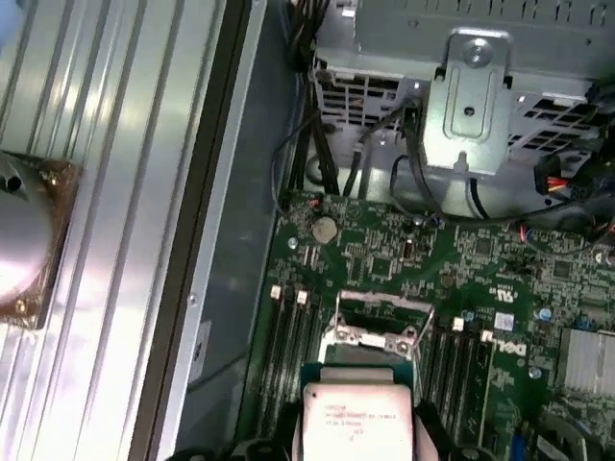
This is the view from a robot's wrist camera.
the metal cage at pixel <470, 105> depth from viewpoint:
9 inches.
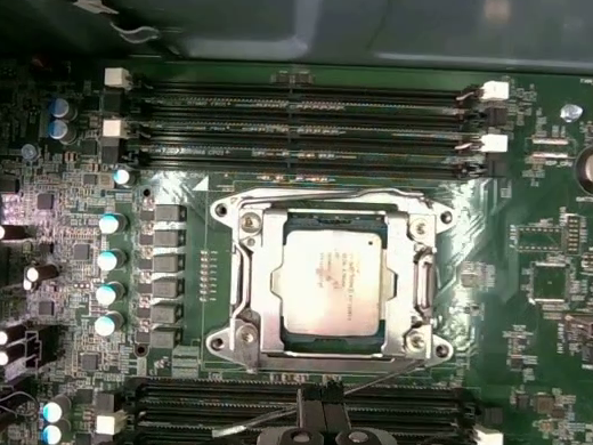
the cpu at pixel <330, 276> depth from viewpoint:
7 inches.
